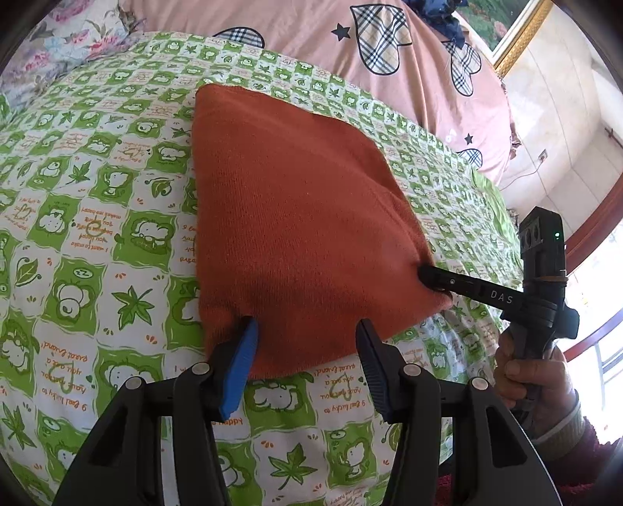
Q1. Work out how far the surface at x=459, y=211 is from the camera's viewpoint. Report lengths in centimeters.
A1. The surface at x=459, y=211 sits about 44.7 centimeters away.

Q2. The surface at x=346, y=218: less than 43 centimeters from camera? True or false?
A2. true

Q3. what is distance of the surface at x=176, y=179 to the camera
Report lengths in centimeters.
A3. It's roughly 16.9 centimeters from the lens.

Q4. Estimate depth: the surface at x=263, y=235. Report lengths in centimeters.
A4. It's about 12.8 centimeters away.

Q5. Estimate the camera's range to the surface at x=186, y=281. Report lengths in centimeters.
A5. About 13.1 centimeters from the camera.

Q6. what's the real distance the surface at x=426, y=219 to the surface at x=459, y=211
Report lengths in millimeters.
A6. My estimate is 176 millimeters.

